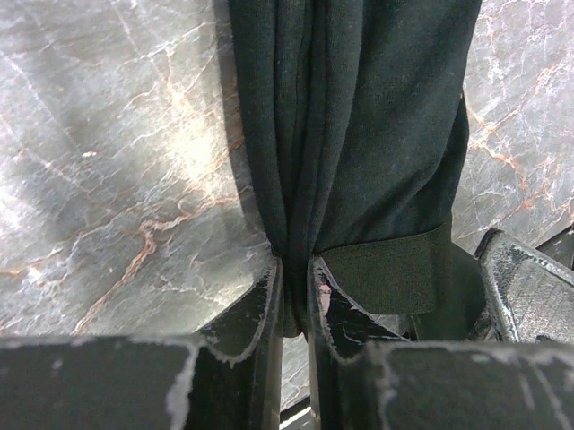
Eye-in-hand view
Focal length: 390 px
Input: Depth estimate for the spot at (495, 47), please. [millimeters] Spell it out.
Output: one hundred eighty-nine millimetres
Input: Depth check: which is nearer the camera, the spot at (168, 143) or the spot at (363, 188)?
Output: the spot at (168, 143)
Input: How far is the spot at (520, 331) away from the spot at (319, 294) (millimeters)? Spell it out.
Output: sixty-eight millimetres
Input: how far apart the spot at (65, 162) and the spot at (495, 47)
[millimeters] Spell it out.
Output: one hundred ninety-seven millimetres
Input: Find the depth of the spot at (319, 294). [millimeters] Spell it out.
Output: one hundred two millimetres
Input: depth from camera for the spot at (520, 331)
[millimeters] Spell it out.
Output: one hundred seventeen millimetres
